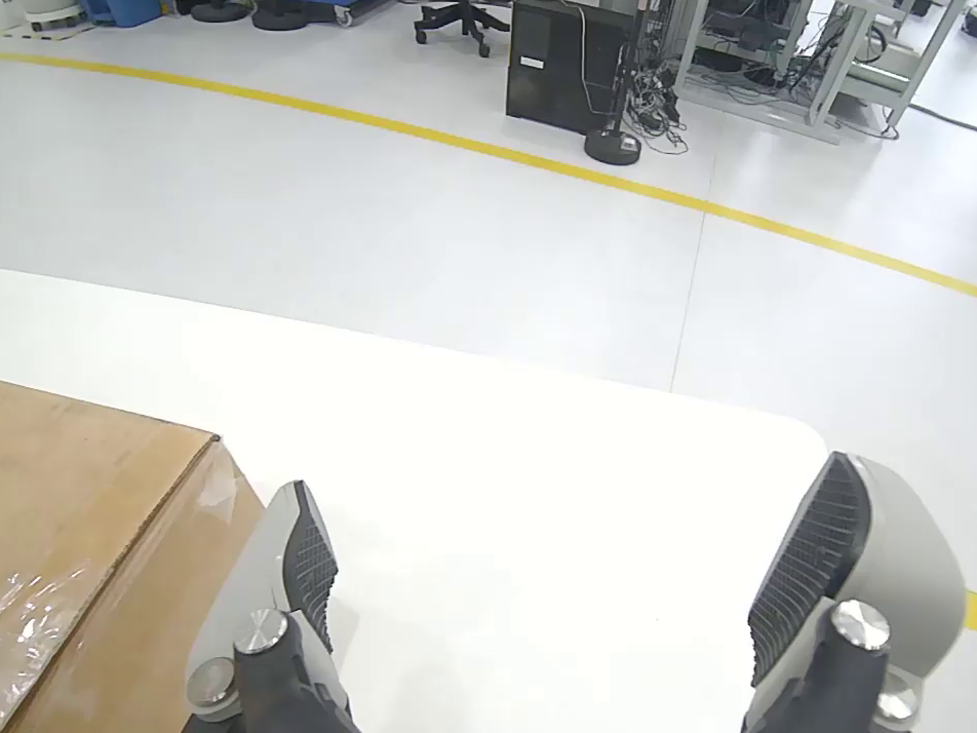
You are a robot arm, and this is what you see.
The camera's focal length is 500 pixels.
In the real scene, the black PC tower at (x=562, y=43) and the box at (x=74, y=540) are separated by 252.6cm, point to point.
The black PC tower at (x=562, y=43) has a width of 47.3cm.
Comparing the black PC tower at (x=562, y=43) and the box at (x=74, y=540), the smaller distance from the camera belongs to the box.
